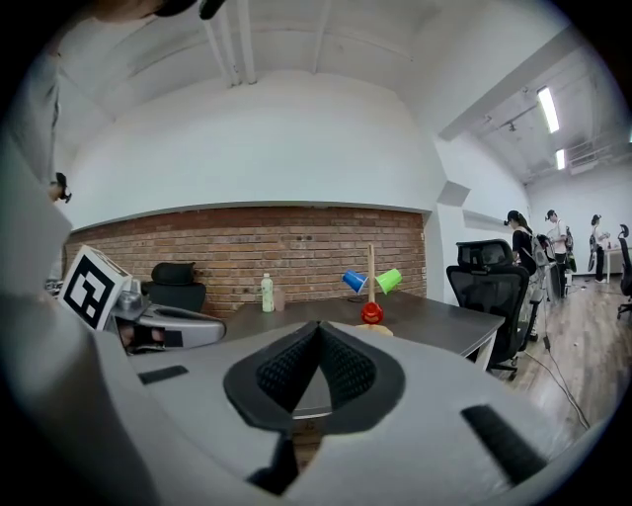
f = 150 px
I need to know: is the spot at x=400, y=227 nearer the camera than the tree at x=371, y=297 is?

no

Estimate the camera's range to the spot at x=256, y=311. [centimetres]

79.2 cm

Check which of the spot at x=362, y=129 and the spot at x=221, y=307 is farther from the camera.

the spot at x=362, y=129

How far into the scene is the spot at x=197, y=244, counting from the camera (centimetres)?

93.8 cm

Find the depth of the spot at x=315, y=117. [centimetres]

100.9 cm

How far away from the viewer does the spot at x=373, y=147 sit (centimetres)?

106.3 cm

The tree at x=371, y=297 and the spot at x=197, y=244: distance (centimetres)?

118.5 cm

